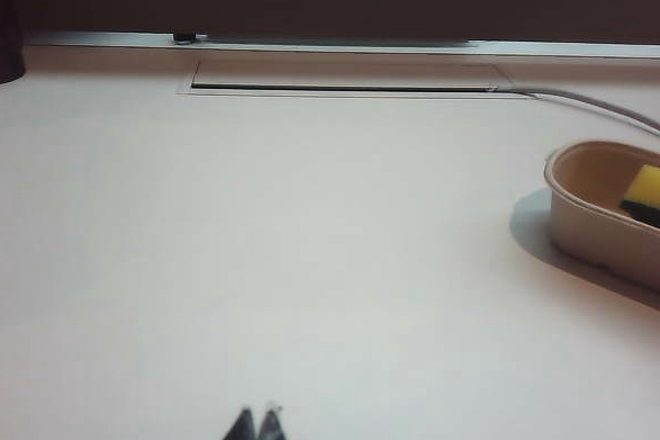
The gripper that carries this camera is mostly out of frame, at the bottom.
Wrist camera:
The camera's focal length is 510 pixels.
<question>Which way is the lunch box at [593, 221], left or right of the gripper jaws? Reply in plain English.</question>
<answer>Right!</answer>
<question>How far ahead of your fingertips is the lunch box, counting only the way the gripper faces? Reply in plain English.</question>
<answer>209 millimeters ahead.</answer>
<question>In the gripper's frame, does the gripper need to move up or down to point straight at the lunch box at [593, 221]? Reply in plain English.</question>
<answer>You'd move down.</answer>
